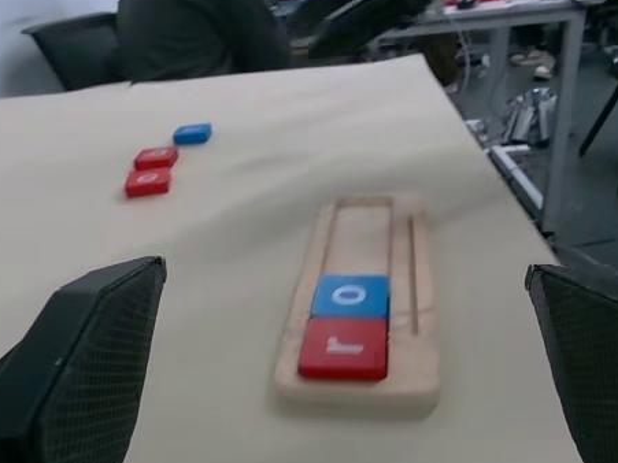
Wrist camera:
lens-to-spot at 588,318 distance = 8.0 centimetres
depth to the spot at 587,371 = 8.0 centimetres
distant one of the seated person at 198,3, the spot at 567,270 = the seated person at 198,3
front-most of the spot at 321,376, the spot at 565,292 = the spot at 565,292
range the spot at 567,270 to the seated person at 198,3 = 105.2 centimetres
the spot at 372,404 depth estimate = 18.1 centimetres
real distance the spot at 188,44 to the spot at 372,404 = 100.6 centimetres
